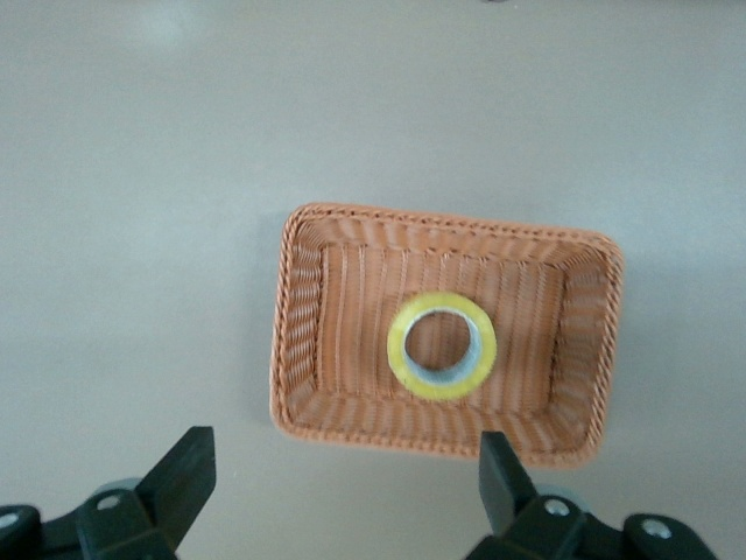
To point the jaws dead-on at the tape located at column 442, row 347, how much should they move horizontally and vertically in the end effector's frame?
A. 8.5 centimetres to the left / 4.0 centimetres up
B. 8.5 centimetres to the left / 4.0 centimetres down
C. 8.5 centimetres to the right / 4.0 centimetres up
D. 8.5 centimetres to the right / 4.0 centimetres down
D
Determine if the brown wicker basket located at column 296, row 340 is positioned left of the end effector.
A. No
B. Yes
B
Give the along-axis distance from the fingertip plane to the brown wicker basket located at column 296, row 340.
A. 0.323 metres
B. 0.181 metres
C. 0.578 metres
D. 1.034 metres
A
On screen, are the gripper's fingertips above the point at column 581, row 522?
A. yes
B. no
A
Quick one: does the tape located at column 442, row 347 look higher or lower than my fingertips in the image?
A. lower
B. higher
B
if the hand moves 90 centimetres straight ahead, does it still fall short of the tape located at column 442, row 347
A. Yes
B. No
B
